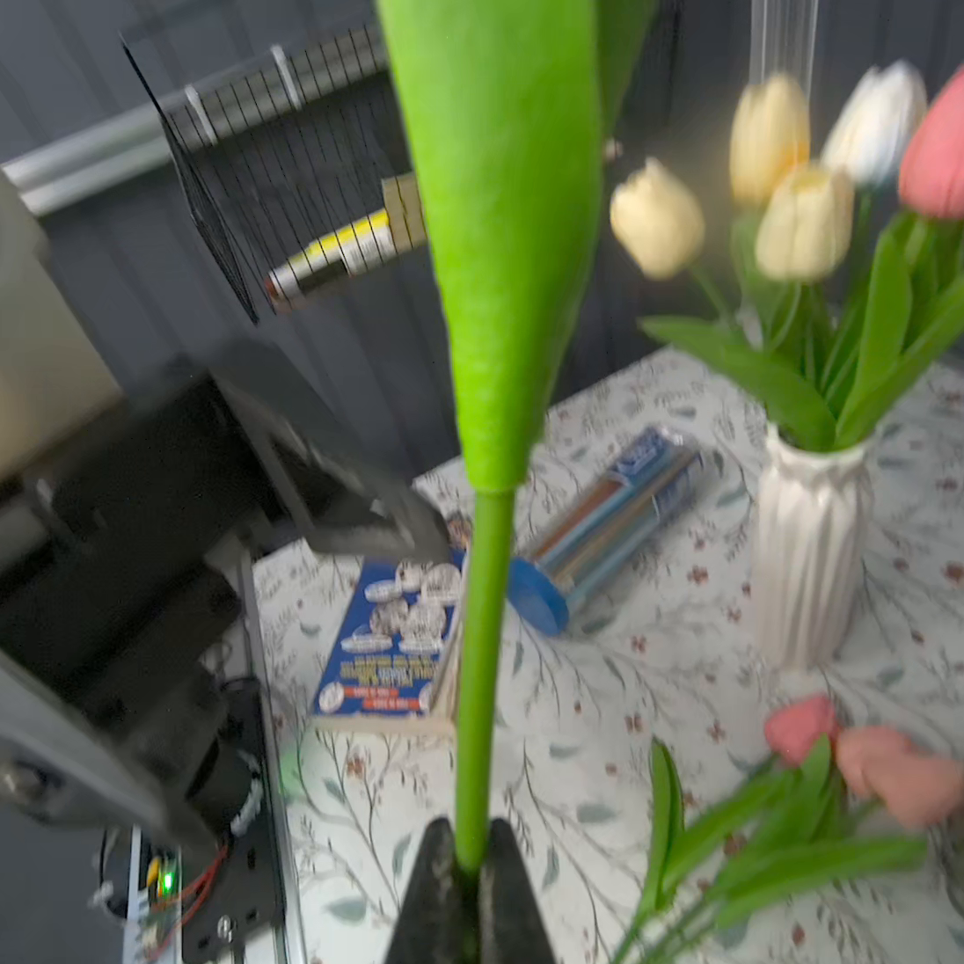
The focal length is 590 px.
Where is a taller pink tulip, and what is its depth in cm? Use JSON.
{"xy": [963, 163], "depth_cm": 20.0}
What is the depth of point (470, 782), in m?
0.078
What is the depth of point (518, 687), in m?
0.471
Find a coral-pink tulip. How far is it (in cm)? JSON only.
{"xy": [805, 719], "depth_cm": 35.7}
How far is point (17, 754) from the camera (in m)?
0.112
